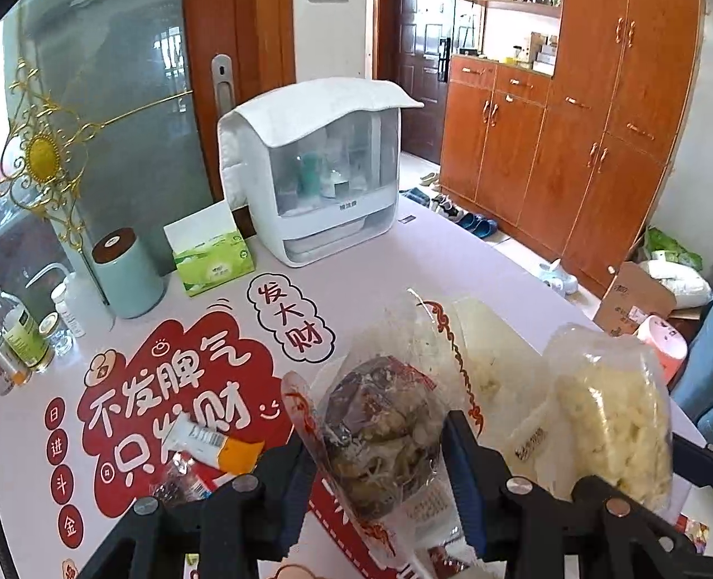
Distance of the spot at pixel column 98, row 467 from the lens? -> 12 inches
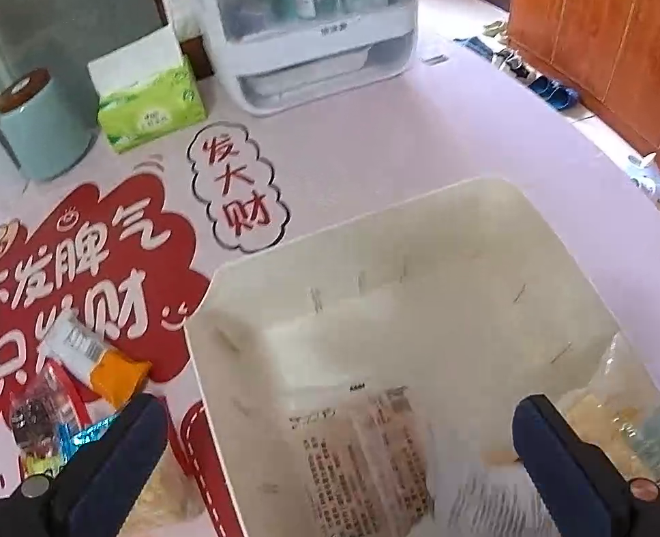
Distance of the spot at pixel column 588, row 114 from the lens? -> 62 inches
